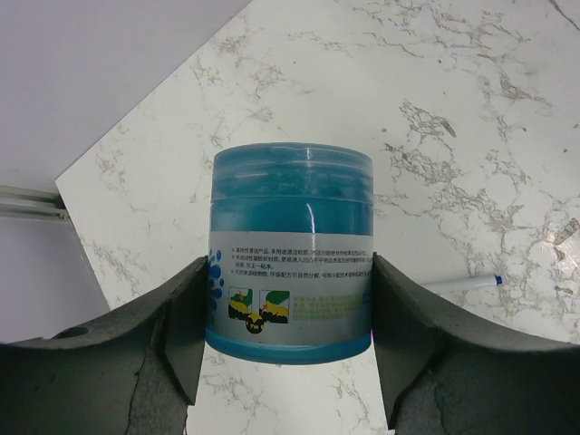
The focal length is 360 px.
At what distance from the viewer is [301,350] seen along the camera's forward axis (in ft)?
0.353

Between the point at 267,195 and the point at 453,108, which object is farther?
the point at 453,108

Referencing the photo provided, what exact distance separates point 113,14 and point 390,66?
0.937 feet

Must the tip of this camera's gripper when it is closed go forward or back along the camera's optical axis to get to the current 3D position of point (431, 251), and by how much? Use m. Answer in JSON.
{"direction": "forward", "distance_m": 0.189}

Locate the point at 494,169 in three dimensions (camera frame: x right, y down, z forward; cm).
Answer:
(18.4, -4.6, 32.6)

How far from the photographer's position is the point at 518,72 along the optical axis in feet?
1.069

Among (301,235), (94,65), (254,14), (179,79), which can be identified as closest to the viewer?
(301,235)

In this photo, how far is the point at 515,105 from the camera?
0.325 meters

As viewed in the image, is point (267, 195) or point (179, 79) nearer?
point (267, 195)

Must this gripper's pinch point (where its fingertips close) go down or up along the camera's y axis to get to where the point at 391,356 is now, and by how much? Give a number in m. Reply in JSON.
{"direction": "down", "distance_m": 0.023}

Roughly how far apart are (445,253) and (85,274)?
491 mm

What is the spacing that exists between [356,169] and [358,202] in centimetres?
1.1

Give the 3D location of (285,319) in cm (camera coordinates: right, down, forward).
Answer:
(-0.3, 3.1, 10.8)

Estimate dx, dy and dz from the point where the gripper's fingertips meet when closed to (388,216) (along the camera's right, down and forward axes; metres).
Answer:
(0.094, -0.021, 0.205)

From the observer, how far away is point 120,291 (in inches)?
17.85

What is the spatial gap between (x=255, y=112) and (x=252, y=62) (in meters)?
0.063

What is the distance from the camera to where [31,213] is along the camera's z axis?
0.496 metres

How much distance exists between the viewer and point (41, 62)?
0.356m

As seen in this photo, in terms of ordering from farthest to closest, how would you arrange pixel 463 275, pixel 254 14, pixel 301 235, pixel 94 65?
1. pixel 254 14
2. pixel 94 65
3. pixel 463 275
4. pixel 301 235

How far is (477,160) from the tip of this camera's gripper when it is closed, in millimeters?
261

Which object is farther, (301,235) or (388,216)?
(388,216)

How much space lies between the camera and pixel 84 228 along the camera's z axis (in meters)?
0.481

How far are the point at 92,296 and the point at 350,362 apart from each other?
15.00 inches

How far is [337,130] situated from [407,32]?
121 mm

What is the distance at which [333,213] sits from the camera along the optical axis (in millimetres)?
114

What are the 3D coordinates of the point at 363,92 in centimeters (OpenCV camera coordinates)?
(7.2, -13.2, 37.2)

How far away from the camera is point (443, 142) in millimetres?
342
